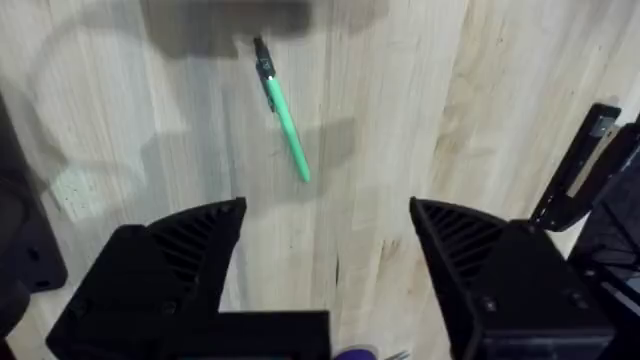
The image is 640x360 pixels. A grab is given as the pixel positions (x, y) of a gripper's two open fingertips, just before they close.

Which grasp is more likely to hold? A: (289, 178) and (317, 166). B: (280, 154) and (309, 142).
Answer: B

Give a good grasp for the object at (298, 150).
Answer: [[272, 146], [312, 131]]

